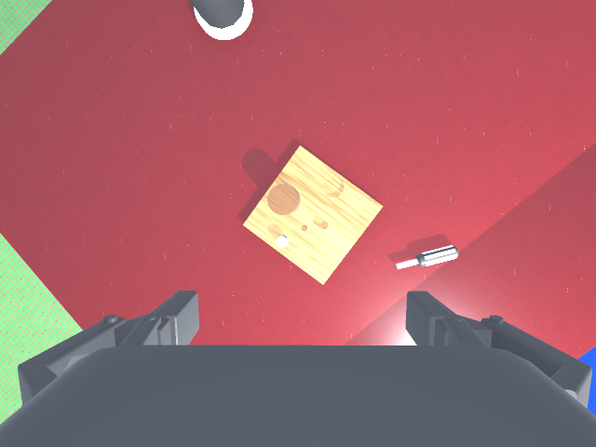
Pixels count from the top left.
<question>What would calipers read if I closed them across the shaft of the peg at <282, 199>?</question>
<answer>1.8 in.</answer>
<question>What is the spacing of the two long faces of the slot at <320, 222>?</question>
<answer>0.5 in.</answer>
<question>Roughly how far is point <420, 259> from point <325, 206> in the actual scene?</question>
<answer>6.6 in.</answer>
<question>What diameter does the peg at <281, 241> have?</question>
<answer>0.7 in.</answer>
